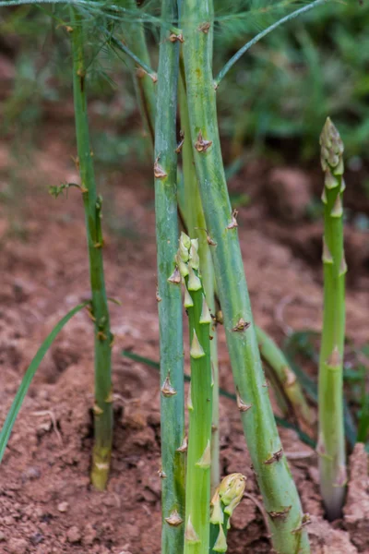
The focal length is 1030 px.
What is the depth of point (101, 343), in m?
0.59
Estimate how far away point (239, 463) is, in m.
0.62
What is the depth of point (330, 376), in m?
0.60
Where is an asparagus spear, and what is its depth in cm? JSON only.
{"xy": [96, 266], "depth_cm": 57.6}
